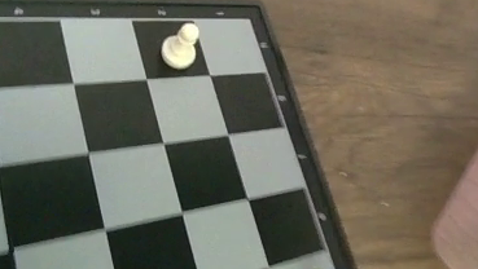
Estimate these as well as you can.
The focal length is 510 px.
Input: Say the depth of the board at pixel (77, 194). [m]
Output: ~0.194 m
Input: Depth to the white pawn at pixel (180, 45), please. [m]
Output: ~0.233 m
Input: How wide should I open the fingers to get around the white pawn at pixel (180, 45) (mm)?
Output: ~15 mm
